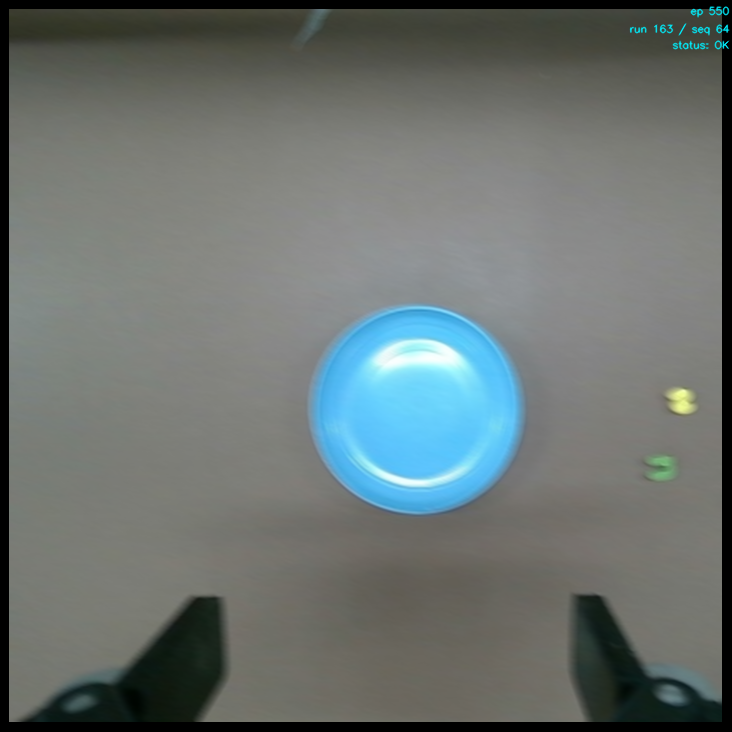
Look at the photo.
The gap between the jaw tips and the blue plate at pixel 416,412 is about 418 mm.
